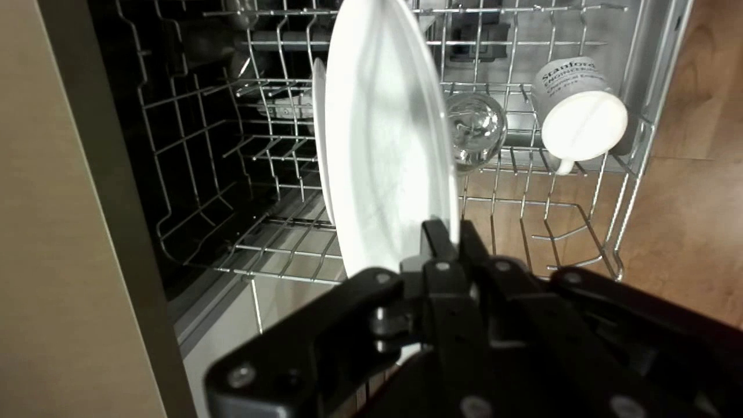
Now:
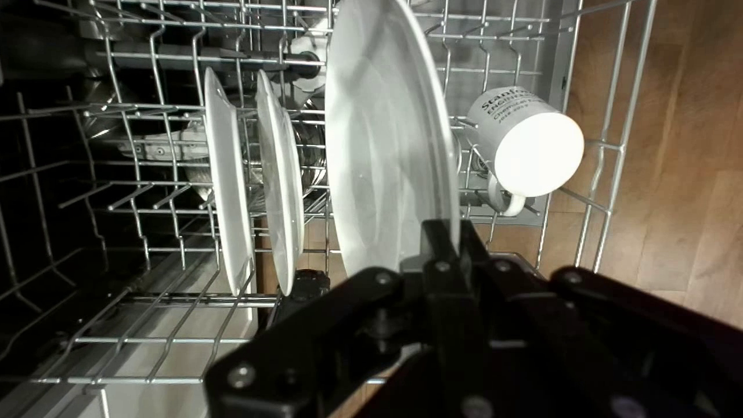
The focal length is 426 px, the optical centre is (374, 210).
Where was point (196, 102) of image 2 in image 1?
[310, 76]
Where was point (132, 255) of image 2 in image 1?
[268, 187]
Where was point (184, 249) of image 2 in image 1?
[303, 187]
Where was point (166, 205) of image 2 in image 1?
[290, 155]
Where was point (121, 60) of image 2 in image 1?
[257, 46]
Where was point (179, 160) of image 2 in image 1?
[299, 119]
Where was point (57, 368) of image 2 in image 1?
[226, 263]
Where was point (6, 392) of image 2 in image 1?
[199, 274]
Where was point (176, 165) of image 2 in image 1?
[297, 123]
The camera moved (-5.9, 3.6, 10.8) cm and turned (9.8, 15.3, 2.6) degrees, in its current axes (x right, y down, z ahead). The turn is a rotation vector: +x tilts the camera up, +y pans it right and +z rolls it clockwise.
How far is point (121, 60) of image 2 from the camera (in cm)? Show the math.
Match in image 1: (257, 46)
Lens distortion: small
Corrected for the turn = (257, 46) rotated by (-9.8, -15.3, -2.6) degrees = (125, 120)
Shift in y = 120 - 60 = 60 px
Pixels from centre = 120 - 210 = -90 px
Depth = (focal length · move down - pixels from centre · move ahead) / shift = (426 · 3.6 - (-90) · 10.8) / 60 = (1533.6 - (-972)) / 60 = 2505.6 / 60 = 41.8 cm
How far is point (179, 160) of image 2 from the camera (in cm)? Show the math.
Match in image 1: (299, 119)
Lens distortion: small
Corrected for the turn = (299, 119) rotated by (-9.8, -15.3, -2.6) degrees = (173, 195)
Shift in y = 195 - 160 = 35 px
Pixels from centre = 195 - 210 = -15 px
Depth = (focal length · move down - pixels from centre · move ahead) / shift = (426 · 3.6 - (-15) · 10.8) / 35 = (1533.6 - (-162)) / 35 = 1695.6 / 35 = 48.4 cm
